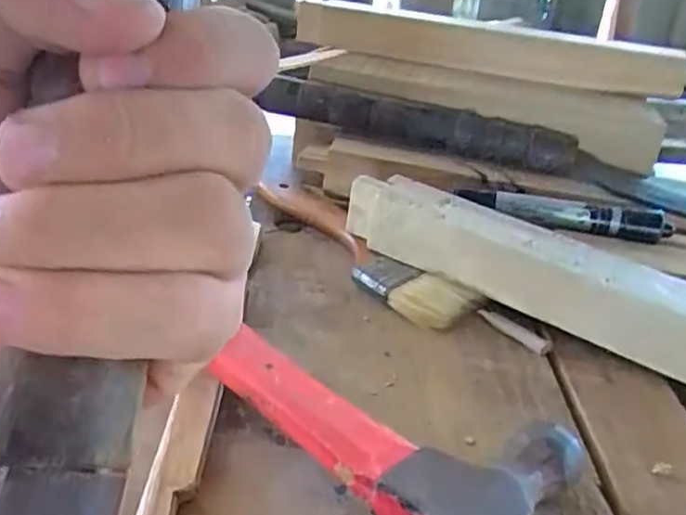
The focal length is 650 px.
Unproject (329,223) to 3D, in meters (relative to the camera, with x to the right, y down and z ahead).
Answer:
(-0.009, -0.023, 0.433)

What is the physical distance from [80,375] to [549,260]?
0.274 meters

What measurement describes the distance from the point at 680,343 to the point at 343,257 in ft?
0.627

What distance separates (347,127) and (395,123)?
0.037 m

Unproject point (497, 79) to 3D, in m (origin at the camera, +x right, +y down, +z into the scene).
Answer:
(0.125, -0.144, 0.526)

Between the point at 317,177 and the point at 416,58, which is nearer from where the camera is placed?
the point at 317,177

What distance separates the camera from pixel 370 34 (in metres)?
0.560

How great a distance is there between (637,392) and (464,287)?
0.104m

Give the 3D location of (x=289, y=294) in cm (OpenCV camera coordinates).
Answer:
(-3.1, 2.1, 37.3)

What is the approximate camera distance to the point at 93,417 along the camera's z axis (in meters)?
0.115

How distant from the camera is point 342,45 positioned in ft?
1.969

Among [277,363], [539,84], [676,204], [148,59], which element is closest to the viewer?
[148,59]

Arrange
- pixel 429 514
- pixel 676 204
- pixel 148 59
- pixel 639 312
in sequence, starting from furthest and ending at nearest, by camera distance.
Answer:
1. pixel 676 204
2. pixel 639 312
3. pixel 429 514
4. pixel 148 59

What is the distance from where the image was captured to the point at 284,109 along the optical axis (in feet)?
1.721

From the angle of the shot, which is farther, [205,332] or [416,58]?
[416,58]

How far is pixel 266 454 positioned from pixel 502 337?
151 millimetres

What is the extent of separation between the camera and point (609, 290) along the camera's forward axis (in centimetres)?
32.8

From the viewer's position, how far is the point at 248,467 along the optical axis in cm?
26.3

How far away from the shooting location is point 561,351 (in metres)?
0.343

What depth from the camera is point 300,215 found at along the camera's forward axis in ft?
1.456

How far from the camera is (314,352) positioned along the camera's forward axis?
0.329 meters

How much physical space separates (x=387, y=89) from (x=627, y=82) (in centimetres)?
19.3

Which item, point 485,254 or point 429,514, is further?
point 485,254
